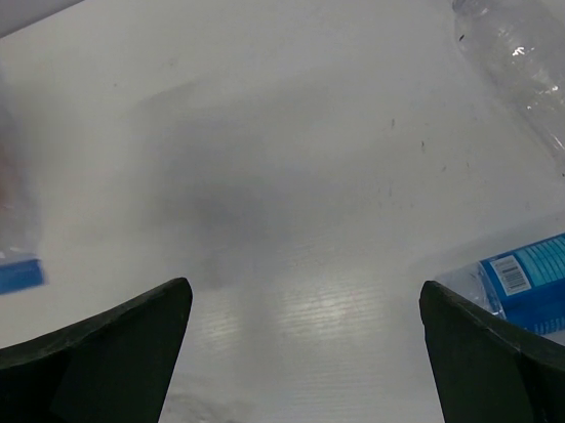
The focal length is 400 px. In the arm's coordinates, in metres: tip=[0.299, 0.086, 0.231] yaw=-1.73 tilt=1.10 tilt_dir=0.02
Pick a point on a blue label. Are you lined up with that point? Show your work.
Blue label: at (550, 285)
Going straight down, the gripper lands at: (395, 307)
Error right in the image ≈ 0.109 m
Error up in the image ≈ 0.011 m
Image right, in the arm's axes = (cos(yaw), sin(yaw)) = (cos(-1.73), sin(-1.73)) = (-0.159, -0.987)
Image up, in the arm's axes = (-sin(yaw), cos(yaw)) = (0.987, -0.159)
Move = error right × image right + error up × image up = 0.109 × (-0.159, -0.987) + 0.011 × (0.987, -0.159) = (-0.006, -0.109) m
Goal = tip + move = (0.299, 0.086) + (-0.006, -0.109) = (0.293, -0.023) m
Distance to move = √((-0.006)² + (-0.109)²) = 0.109 m
Lined up (within 0.02 m)? 0.109 ≥ 0.02, so no
